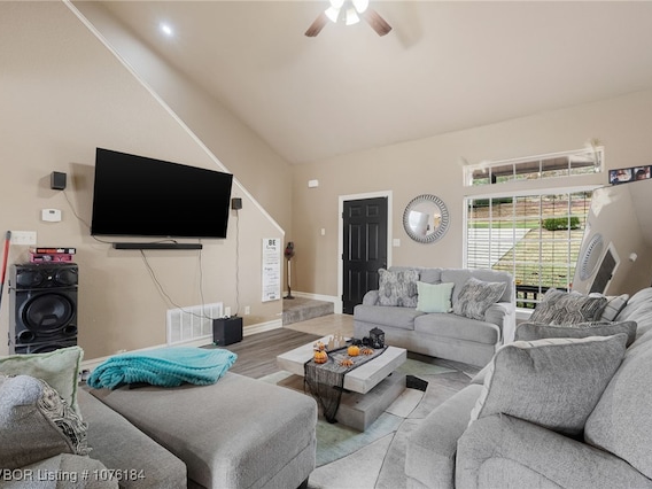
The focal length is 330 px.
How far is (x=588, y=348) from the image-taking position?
1.15 meters

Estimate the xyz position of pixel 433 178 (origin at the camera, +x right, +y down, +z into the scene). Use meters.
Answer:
(1.66, -1.02, 5.00)

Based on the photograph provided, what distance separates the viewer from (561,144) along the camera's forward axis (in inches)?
155

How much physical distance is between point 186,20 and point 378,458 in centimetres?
505

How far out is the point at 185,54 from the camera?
184 inches

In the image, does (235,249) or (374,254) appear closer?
(235,249)

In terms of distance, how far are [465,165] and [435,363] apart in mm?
2869

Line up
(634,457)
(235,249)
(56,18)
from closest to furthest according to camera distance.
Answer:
(634,457), (56,18), (235,249)

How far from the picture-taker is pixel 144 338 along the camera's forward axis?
11.7 feet

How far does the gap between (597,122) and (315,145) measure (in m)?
4.07

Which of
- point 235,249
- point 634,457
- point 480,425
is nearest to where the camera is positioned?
point 634,457

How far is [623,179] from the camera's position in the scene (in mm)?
3542

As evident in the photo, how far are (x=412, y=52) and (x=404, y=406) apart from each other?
3699 mm

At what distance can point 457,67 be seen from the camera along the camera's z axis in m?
3.77

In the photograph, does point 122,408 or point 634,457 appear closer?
point 634,457

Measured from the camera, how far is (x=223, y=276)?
430cm

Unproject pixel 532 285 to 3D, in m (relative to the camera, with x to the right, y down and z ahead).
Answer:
(2.77, 0.55, 4.31)

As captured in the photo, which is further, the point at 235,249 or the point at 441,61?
the point at 235,249

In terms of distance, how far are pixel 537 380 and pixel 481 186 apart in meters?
4.02

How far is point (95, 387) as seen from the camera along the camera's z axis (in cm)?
179

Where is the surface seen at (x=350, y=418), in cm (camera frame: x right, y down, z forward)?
(17, 117, 219)

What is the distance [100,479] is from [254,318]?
3804 millimetres

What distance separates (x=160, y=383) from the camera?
5.66 feet
